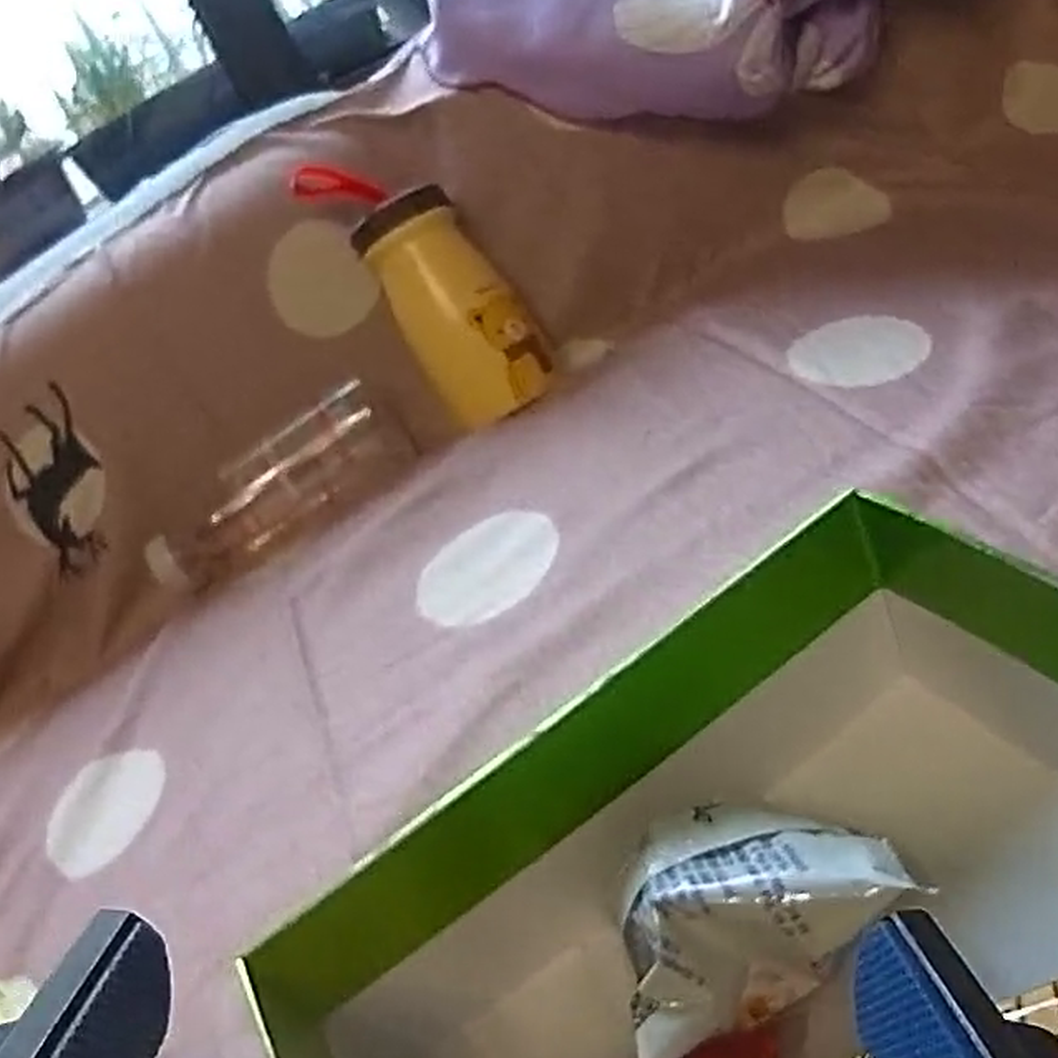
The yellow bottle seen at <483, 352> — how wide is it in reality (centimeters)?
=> 6.2
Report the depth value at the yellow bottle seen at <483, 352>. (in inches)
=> 21.0
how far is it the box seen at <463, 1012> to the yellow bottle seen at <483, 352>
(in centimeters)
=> 36.8
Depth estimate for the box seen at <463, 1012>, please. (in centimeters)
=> 27.2
